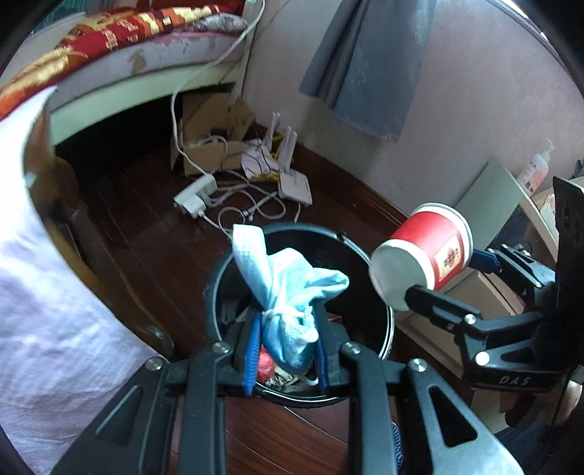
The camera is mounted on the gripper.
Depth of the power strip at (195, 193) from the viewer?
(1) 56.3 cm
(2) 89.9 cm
1
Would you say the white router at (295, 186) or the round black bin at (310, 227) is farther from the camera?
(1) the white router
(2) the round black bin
1
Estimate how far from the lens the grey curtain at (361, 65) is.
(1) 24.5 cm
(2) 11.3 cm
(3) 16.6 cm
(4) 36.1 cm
4
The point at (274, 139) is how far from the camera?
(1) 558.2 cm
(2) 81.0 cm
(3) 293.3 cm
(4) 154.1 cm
2
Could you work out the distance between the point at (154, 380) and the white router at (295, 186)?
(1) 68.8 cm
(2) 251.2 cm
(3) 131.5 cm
1
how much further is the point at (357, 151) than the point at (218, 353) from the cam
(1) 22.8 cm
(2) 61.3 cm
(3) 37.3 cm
2
